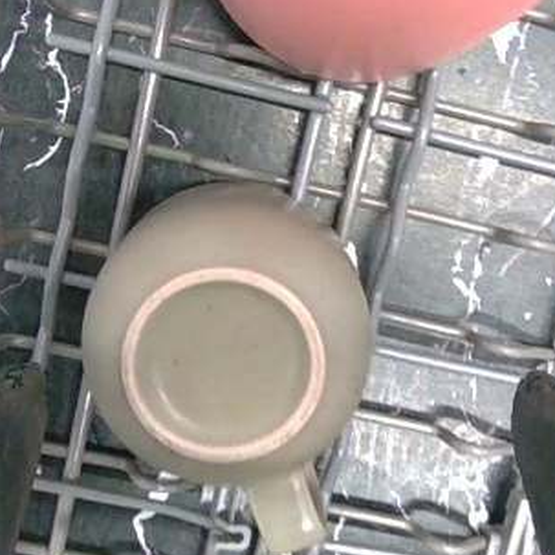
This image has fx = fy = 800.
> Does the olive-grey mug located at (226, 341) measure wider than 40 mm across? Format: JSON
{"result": true}
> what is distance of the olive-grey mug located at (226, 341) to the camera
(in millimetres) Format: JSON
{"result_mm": 153}
